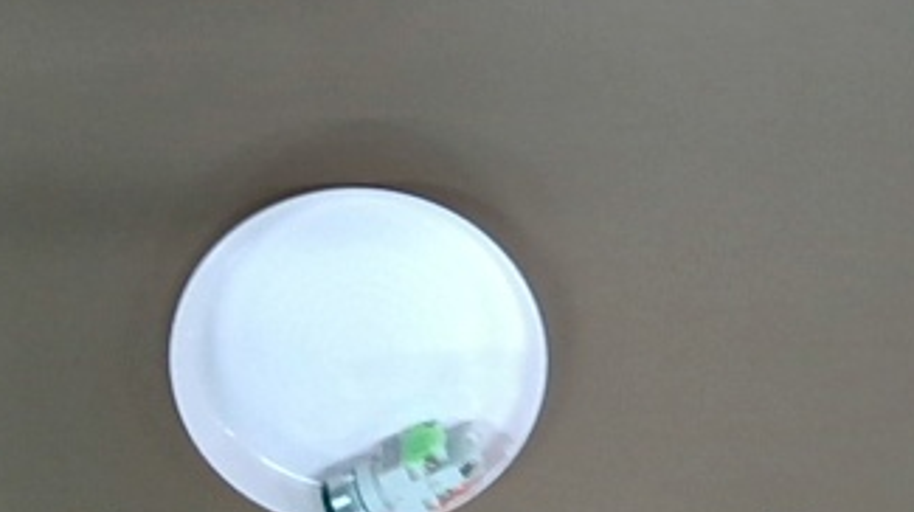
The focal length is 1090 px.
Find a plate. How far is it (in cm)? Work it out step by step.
Position in the image: (355, 316)
Edges: (170, 360), (546, 360)
Span in the image = 546 - 170 = 376 px
Real span ~ 18.5 cm
Distance from the camera = focal length * real span / span in the image = 1090 * 18.5 / 376 = 53.6 cm
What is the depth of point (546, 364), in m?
0.561
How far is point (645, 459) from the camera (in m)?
0.580
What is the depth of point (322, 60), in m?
0.516
